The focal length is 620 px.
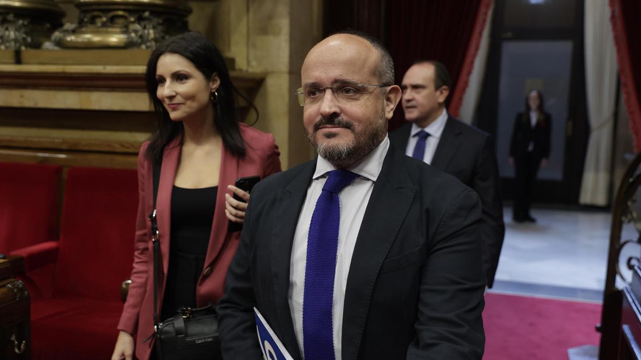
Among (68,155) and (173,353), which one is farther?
(68,155)

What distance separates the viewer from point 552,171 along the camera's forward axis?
10264mm

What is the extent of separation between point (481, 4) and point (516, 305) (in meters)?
2.41

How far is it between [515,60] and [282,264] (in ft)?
31.6

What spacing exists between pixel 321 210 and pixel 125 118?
2718 millimetres

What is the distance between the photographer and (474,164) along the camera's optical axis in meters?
3.18

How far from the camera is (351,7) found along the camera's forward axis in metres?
4.78

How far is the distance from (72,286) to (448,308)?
2663 mm

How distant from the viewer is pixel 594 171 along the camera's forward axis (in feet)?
31.6

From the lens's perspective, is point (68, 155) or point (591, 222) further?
point (591, 222)

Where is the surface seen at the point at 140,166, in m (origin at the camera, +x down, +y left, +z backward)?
(-0.05, 0.68, -2.35)

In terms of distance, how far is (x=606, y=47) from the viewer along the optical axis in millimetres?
9252

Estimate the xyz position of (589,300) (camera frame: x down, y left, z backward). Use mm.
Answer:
(1019, -2282, -5202)

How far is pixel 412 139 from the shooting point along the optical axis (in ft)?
11.6

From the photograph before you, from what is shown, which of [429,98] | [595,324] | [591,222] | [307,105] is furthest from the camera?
[591,222]

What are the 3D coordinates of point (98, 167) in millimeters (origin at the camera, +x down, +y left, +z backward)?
(-67, 1241, -3445)

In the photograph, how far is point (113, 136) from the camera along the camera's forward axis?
393 cm

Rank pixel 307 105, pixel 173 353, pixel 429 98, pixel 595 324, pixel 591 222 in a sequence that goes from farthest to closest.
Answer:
pixel 591 222, pixel 595 324, pixel 429 98, pixel 173 353, pixel 307 105

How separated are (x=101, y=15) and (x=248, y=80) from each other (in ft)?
3.26

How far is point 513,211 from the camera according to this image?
903 centimetres

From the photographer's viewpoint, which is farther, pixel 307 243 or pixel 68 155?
pixel 68 155

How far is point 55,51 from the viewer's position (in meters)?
3.81

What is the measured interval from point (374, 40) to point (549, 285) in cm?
475
